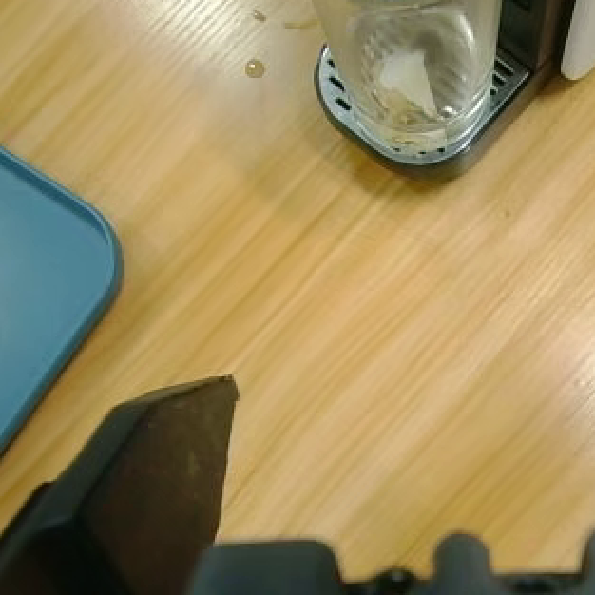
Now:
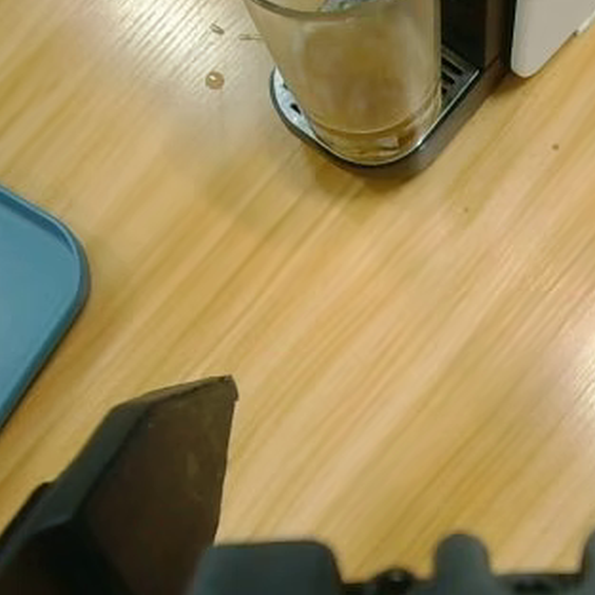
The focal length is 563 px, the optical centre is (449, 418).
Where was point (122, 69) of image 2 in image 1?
[160, 52]
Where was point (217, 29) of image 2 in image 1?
[259, 15]
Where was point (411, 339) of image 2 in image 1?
[447, 343]
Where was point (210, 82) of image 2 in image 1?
[249, 71]
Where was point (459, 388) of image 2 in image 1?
[493, 396]
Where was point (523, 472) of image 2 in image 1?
[556, 483]
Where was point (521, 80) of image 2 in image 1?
[569, 83]
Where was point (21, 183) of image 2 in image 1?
[54, 166]
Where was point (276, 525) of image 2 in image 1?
[305, 526]
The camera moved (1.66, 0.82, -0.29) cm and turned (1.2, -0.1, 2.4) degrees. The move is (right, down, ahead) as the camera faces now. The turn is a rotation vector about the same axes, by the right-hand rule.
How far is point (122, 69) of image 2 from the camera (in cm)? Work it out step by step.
Same point in image 1: (160, 52)
Lens distortion: small
With the camera's turn undone = (160, 52) rotated by (-1.2, 0.1, -2.4) degrees = (150, 81)
Shift in x = 150 - 122 = 28 px
Pixels from centre = 150 - 449 = -299 px
Depth = (focal length × move right - pixels from centre × move ahead) / shift = (563 × 1.66 - (-299) × (-0.29)) / 28 = (934.58 - 86.71) / 28 = 847.87 / 28 = 30.3 cm
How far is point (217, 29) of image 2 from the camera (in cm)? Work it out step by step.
Same point in image 1: (259, 15)
Lens distortion: small
With the camera's turn undone = (259, 15) rotated by (-1.2, 0.1, -2.4) degrees = (247, 41)
Shift in x = 247 - 217 = 30 px
Pixels from centre = 247 - 449 = -202 px
Depth = (focal length × move right - pixels from centre × move ahead) / shift = (563 × 1.66 - (-202) × (-0.29)) / 30 = (934.58 - 58.58) / 30 = 876 / 30 = 29.2 cm
